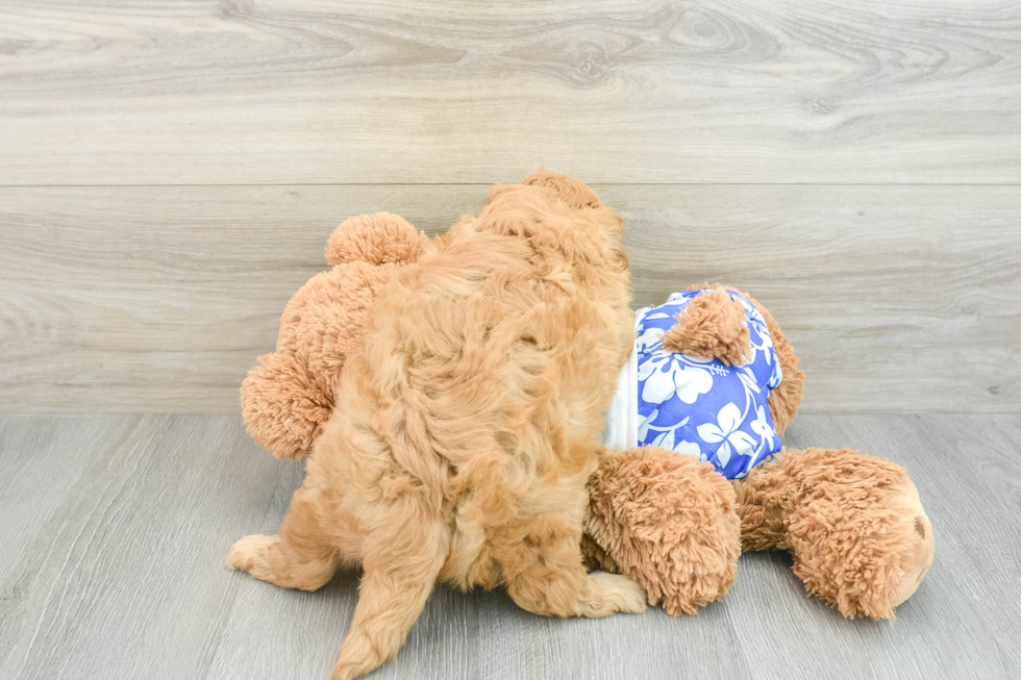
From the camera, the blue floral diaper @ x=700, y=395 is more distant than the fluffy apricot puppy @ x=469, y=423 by 4.2 inches.
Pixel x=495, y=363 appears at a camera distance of 19.7 inches.
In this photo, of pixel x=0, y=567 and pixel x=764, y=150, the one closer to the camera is pixel x=0, y=567.
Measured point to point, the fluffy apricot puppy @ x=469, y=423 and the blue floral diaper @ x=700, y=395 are 6.8 inches apart.
